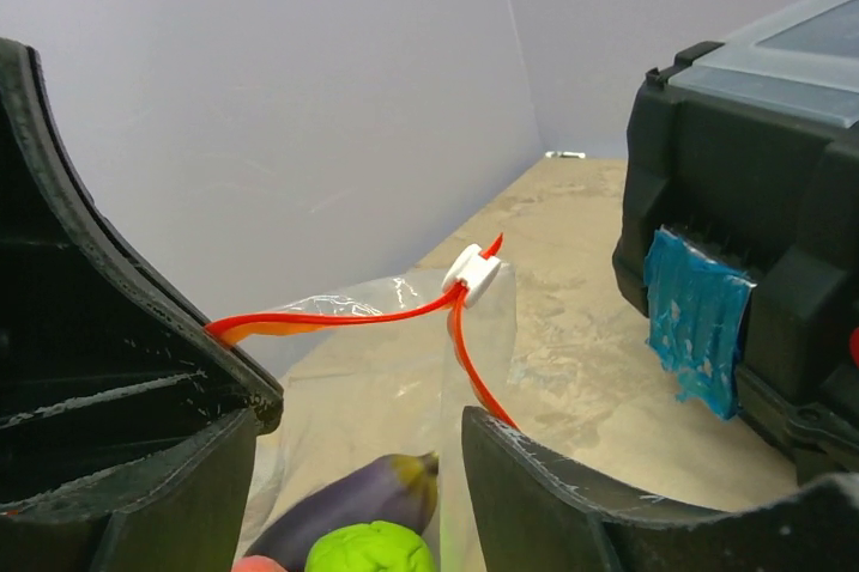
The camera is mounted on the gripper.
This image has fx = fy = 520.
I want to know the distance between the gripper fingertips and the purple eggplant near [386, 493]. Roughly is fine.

Roughly 16 centimeters

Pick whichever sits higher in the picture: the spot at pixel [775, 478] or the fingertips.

The fingertips

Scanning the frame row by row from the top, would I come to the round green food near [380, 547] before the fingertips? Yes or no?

No

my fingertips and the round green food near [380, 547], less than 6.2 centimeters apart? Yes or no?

No

